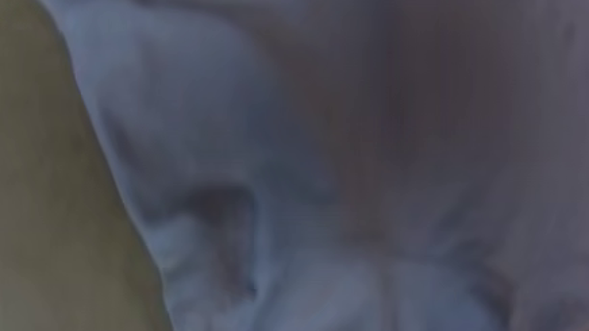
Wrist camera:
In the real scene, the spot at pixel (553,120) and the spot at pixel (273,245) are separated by 21.3 cm, point to point.
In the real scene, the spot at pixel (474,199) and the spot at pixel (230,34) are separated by 14.7 cm, point to point.
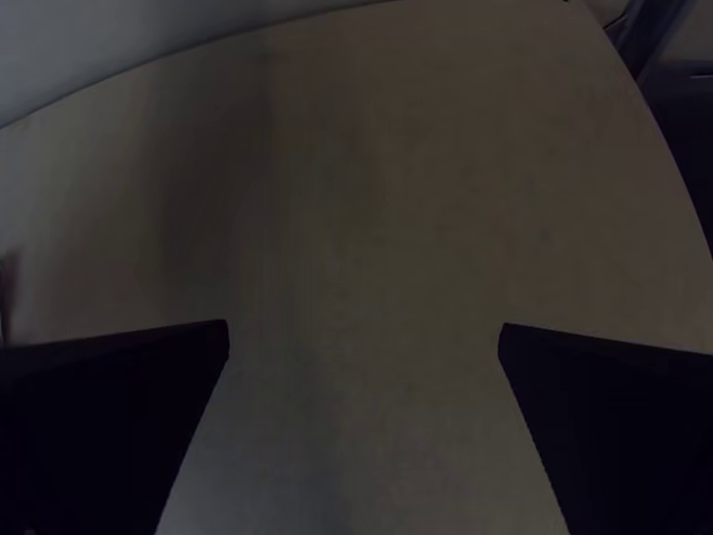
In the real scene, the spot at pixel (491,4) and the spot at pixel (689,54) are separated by 39.8 cm, point to point.
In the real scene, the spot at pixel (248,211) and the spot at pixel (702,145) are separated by 73.9 cm, point to point.
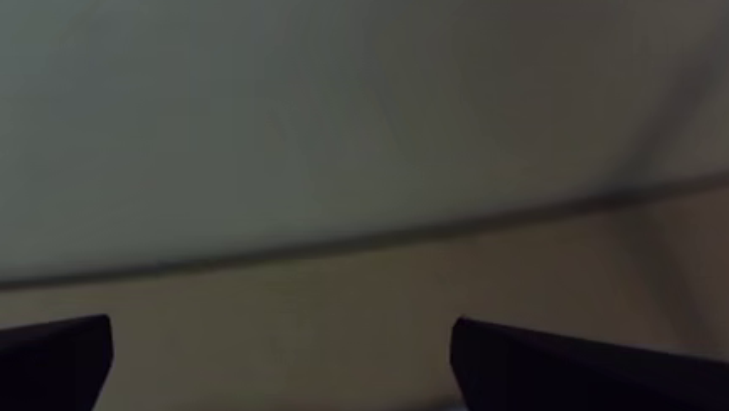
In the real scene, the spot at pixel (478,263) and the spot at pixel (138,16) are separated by 40.8 cm, point to point.
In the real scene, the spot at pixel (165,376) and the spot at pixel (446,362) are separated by 24.4 cm, point to point.
